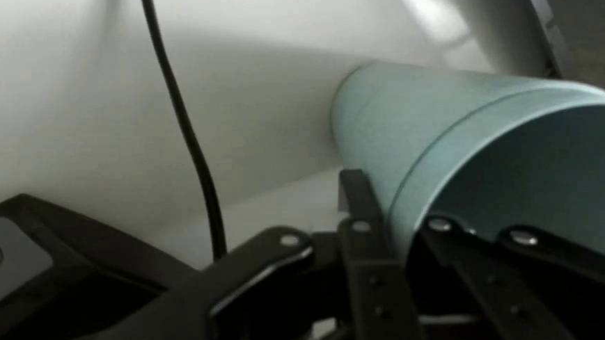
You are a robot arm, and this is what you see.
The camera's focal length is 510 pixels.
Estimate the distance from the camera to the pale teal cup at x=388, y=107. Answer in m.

0.19 metres.

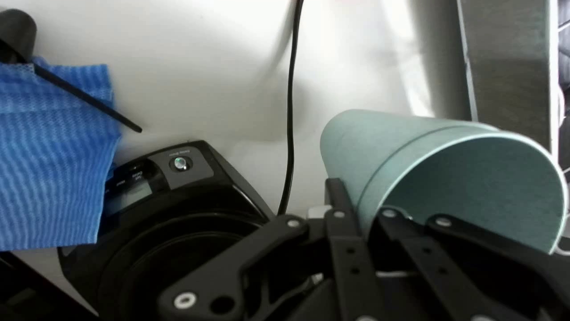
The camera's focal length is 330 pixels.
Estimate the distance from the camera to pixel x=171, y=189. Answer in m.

0.25 metres.

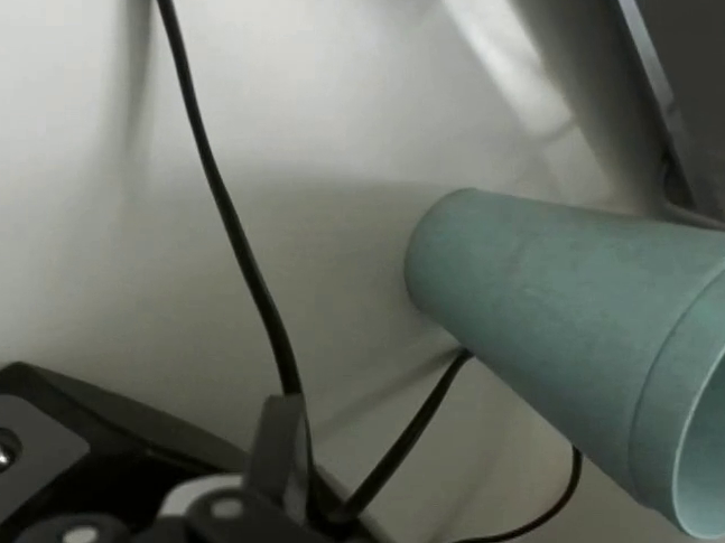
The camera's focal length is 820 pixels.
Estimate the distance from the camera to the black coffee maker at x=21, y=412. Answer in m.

0.24 metres.

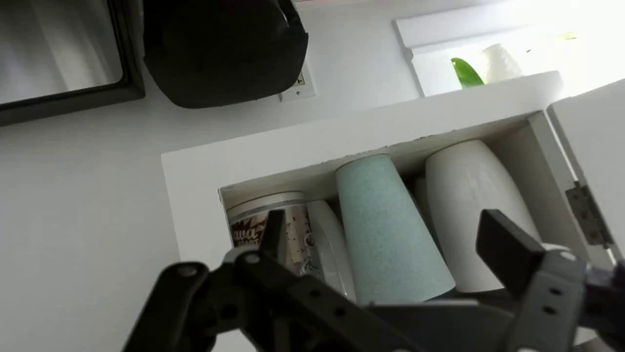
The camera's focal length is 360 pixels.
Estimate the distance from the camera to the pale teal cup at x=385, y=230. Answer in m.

0.29 metres.

